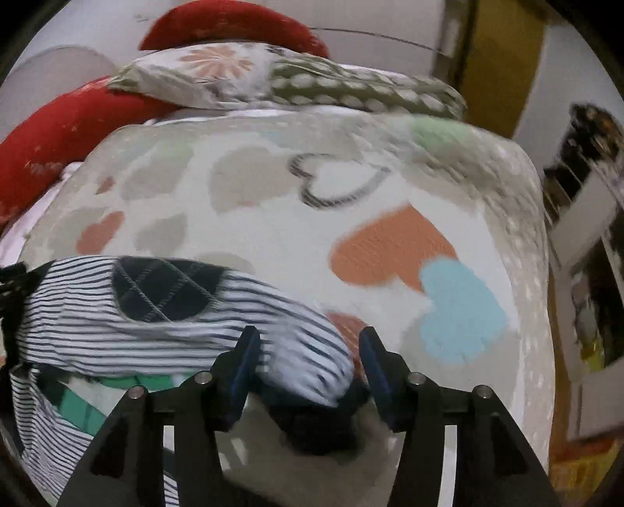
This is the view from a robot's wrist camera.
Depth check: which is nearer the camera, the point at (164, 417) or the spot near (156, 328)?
the point at (164, 417)
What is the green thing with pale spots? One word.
Pillow
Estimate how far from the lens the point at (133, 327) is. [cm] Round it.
12 cm
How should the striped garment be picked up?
Pinch a fold of the fabric gently and lift it slowly so it doesn't drag the bed cover along.
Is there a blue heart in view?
Yes, there is a light blue heart on the bed cover.
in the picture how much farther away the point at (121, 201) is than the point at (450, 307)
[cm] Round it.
9 cm
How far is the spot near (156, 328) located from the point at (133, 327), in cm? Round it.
2 cm
